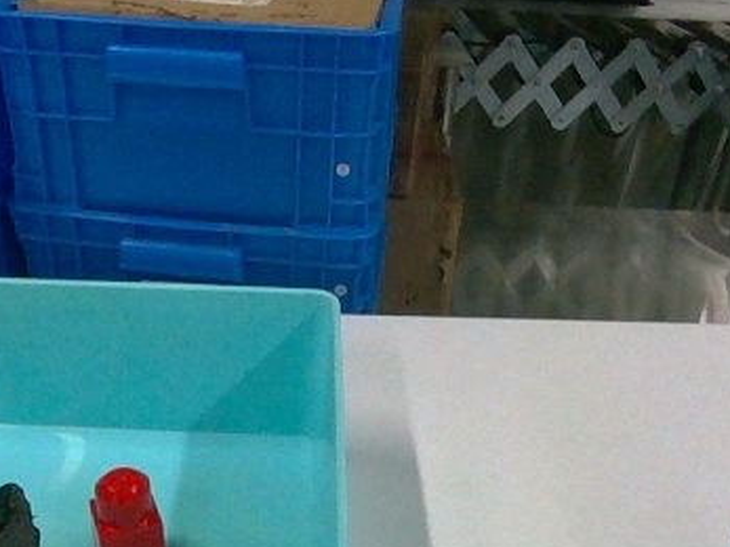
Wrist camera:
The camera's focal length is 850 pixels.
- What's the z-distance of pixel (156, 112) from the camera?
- The depth is 0.655 metres.
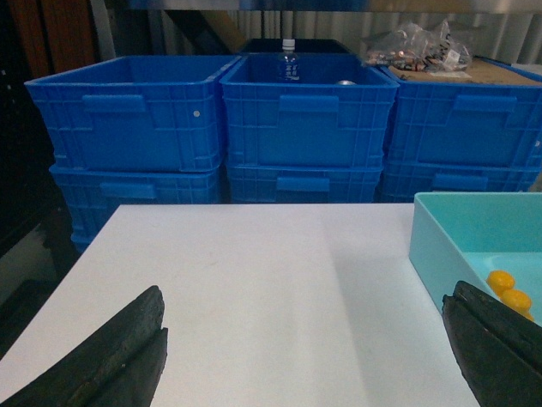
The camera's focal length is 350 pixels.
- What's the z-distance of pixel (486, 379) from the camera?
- The depth is 0.082 metres.
